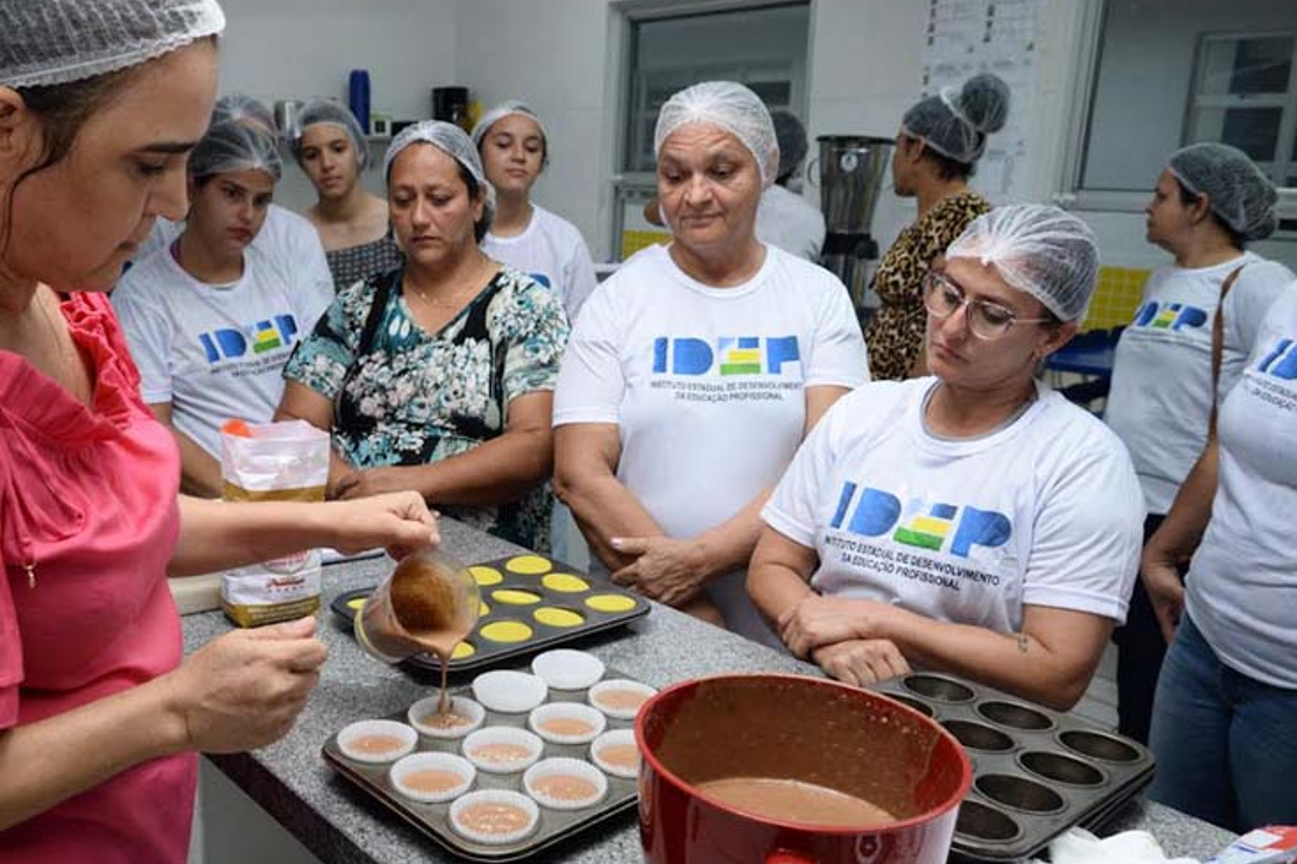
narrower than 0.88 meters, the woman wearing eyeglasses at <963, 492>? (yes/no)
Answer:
Yes.
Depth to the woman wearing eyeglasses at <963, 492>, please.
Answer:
Approx. 1.78 meters.
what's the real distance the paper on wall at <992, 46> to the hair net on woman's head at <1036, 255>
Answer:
Approx. 2.44 meters.
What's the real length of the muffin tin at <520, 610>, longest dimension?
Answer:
Approx. 0.37 meters.
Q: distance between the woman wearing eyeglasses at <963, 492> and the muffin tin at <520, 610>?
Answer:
Approx. 0.62 meters.
